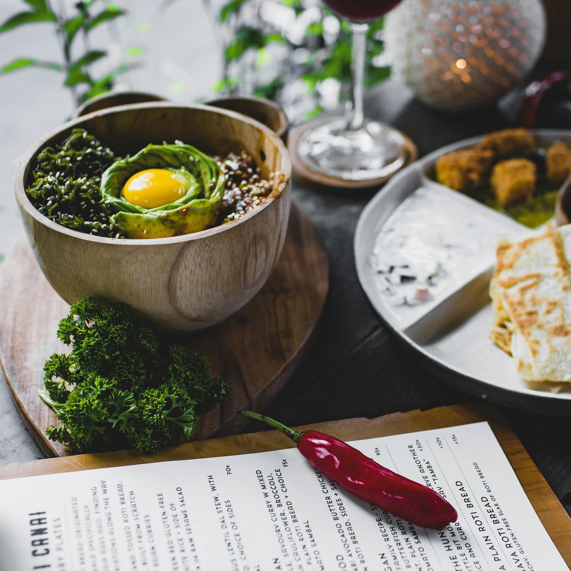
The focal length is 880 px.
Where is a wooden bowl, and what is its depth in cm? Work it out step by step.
Pixel: (167, 262)
Edges: (35, 251), (289, 198)
Span in the image = √((289 - 35)² + (251 - 198)²) = 259 px
Physical span ≈ 14.0 cm
Depth = focal length · physical span / span in the image = 880 · 14.0 / 259 = 47.6 cm
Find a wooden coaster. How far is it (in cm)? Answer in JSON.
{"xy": [226, 345], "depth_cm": 53.0}
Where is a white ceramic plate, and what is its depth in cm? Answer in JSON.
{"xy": [471, 310], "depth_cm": 58.4}
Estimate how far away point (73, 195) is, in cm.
48.4
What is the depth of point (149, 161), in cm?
51.7
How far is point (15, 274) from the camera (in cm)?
56.3
